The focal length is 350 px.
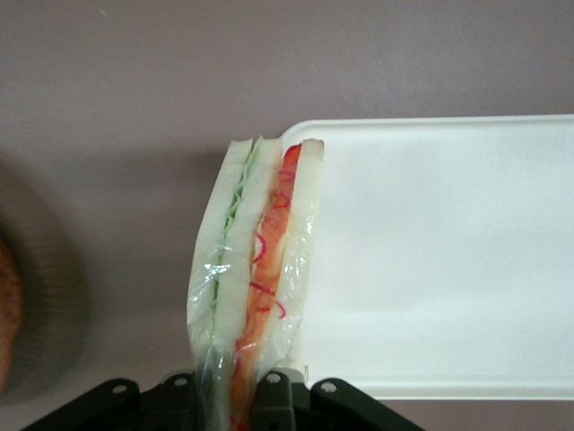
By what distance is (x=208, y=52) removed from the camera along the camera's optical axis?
0.907 ft

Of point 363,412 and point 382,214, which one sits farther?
point 382,214

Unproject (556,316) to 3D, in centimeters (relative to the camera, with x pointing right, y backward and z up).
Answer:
(25.7, -33.3, -9.3)

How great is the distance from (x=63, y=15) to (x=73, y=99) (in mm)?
62

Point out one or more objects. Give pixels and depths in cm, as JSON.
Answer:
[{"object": "sandwich", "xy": [256, 269], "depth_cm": 13.2}, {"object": "tray", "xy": [447, 269], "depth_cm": 32.2}]

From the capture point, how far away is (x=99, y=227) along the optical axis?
0.317 metres

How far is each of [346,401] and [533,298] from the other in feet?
1.026

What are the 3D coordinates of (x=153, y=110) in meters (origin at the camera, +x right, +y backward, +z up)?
(-0.113, -0.289, 0.091)

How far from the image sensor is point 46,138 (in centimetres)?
29.7

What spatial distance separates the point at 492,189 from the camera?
0.302 m

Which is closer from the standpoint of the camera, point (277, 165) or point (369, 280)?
point (277, 165)

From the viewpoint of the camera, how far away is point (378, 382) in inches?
13.95

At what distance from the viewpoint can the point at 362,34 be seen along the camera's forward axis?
0.892ft

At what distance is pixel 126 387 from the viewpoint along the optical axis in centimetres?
10.5

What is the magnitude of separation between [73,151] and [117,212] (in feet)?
0.208

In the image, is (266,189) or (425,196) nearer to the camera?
(266,189)

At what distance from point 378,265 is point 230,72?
21.1cm

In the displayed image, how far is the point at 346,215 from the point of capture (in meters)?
0.310
